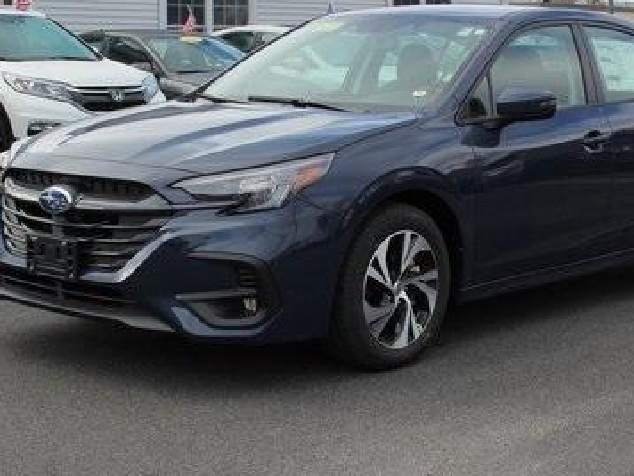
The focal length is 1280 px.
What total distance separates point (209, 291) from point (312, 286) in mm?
411

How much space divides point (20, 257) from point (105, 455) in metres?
1.37

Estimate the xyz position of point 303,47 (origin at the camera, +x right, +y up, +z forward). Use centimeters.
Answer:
(-7, 100, 670)

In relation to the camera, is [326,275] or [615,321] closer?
[326,275]

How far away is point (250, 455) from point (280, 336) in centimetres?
72

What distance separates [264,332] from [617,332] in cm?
212

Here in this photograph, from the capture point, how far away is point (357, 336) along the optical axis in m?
5.29

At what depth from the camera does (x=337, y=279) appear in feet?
17.0

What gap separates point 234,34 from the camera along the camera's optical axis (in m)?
18.6

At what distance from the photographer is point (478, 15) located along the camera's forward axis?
6.37 m

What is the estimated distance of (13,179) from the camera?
18.5ft

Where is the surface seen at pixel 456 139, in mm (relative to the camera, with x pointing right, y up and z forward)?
(627, 440, 5695)

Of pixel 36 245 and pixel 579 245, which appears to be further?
pixel 579 245

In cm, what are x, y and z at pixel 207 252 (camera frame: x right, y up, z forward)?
(-42, -5, 494)

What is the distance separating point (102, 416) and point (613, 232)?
9.91ft

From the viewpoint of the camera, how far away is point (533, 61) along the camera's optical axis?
6.30 meters

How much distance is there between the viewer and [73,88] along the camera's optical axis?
1185 centimetres

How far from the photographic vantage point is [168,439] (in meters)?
4.60

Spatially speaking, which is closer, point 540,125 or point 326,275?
point 326,275

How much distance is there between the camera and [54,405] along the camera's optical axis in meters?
4.99

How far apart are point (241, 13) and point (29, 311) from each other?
18579 millimetres
